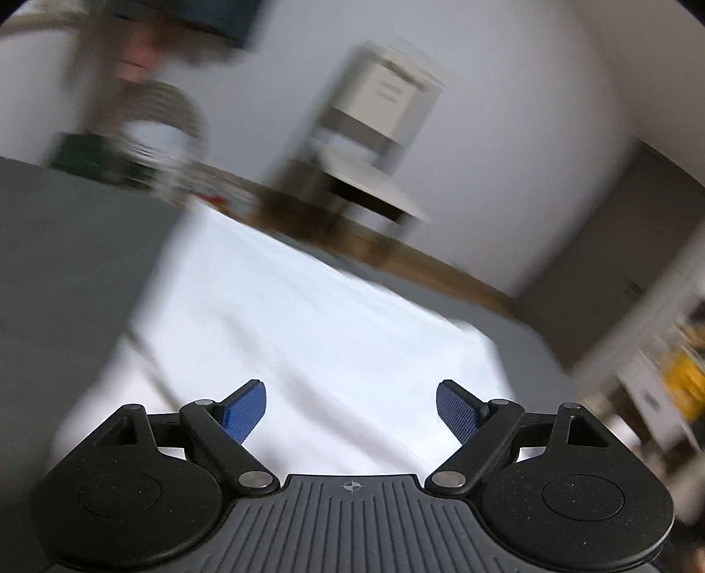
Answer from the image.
> From the camera, how far is the spot at (193, 471)?
6.1cm
> How much distance separates the camera from the spot at (196, 383)?
20.6cm
> How long would a straight line from the spot at (209, 429) to the spot at (196, 383) be?
14.6cm
> Tell me the distance from the viewpoint to the spot at (209, 429).
8.0cm
> Quick one: the spot at (290, 262) nearer the lens than the spot at (422, 103)? (yes/no)
Yes
> From this vantage point, how far off is the spot at (463, 230)?
196.8cm
> distance from camera to the spot at (205, 155)?
124.8cm
> The spot at (205, 155) and the spot at (422, 103): distance?
103.5cm
